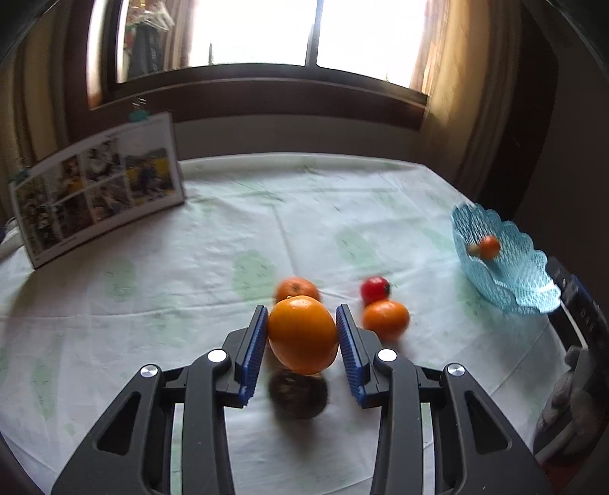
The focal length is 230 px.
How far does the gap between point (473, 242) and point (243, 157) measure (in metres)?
0.423

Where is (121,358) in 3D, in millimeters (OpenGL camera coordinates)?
(-154, -92, -141)

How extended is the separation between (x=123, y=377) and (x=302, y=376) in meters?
0.148

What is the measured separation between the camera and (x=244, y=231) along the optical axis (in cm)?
27.8

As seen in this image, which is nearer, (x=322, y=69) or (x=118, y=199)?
(x=118, y=199)

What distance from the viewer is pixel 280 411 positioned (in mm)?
138

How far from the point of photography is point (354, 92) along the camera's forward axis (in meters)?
0.629

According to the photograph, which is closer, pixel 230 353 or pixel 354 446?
pixel 230 353

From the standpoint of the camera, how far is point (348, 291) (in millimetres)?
227

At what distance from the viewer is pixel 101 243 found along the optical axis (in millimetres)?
235

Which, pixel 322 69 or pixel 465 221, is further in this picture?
pixel 322 69

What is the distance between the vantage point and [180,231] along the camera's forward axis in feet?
0.877

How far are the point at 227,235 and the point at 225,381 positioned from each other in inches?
8.86

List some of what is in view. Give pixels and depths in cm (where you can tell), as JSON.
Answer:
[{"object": "tablecloth", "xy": [152, 266], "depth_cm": 22.1}, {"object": "dark brown fruit", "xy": [298, 394], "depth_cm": 12.9}, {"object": "blue lattice basket", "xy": [510, 266]}]

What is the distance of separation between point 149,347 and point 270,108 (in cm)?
67.3

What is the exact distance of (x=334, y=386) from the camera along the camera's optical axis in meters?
0.156

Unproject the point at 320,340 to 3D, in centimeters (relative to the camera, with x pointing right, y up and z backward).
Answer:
(0.9, -4.2, -10.6)

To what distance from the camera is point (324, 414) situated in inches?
5.46
